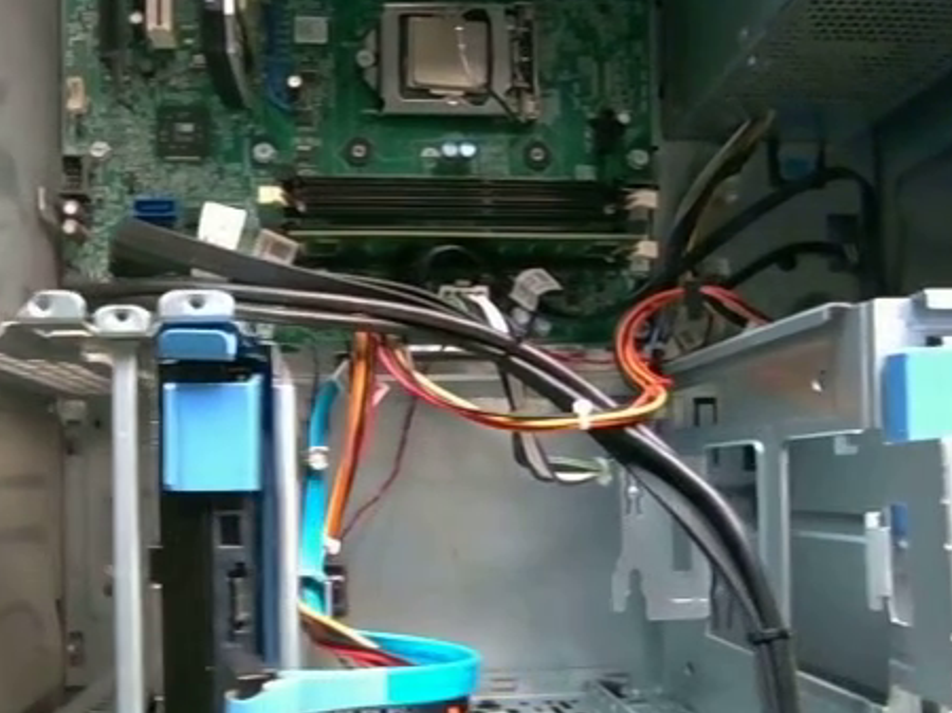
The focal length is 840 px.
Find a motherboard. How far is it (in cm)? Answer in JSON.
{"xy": [424, 119], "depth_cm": 34.6}
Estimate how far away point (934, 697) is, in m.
0.189
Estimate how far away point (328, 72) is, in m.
0.344
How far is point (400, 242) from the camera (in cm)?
31.4
